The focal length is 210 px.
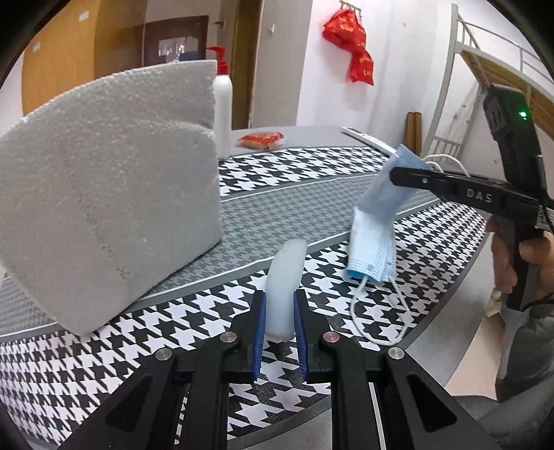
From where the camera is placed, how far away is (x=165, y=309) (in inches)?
5.87

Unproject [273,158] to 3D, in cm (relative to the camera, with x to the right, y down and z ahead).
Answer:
(-0.9, -14.4, 35.6)

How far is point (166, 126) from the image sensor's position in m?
0.100

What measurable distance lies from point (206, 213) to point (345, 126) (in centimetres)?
170.2

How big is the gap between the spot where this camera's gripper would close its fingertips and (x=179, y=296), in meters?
0.087

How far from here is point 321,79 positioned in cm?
111.8

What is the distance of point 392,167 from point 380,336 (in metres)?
0.158

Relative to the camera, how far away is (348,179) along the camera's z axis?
1.079 feet

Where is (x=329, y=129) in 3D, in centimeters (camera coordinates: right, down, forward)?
(15.0, -33.2, 56.1)

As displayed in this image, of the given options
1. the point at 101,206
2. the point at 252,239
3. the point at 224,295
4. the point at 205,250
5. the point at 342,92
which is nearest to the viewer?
the point at 101,206

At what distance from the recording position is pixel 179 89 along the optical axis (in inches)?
3.56

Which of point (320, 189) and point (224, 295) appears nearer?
point (224, 295)

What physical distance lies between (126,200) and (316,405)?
0.585ft

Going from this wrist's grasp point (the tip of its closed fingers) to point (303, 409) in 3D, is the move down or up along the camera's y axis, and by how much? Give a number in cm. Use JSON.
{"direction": "down", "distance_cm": 7.6}

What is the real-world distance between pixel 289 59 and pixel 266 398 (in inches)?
66.25

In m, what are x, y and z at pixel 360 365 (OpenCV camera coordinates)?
(0.028, 0.044, 0.061)

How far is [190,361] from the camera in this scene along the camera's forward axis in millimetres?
66

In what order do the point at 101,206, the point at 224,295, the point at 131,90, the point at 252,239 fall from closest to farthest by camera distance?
1. the point at 131,90
2. the point at 101,206
3. the point at 224,295
4. the point at 252,239

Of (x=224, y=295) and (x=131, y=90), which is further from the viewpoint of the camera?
(x=224, y=295)

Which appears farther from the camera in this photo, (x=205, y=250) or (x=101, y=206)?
(x=205, y=250)

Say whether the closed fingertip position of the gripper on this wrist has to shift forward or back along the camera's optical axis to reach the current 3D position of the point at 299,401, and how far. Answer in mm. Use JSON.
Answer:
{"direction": "back", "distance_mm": 19}

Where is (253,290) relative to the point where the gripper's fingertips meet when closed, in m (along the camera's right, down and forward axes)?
(-0.021, 0.006, 0.041)

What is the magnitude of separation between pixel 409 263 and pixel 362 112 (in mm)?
1734

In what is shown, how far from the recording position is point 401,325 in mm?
155

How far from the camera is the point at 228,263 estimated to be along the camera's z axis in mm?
189

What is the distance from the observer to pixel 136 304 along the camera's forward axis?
14.7cm
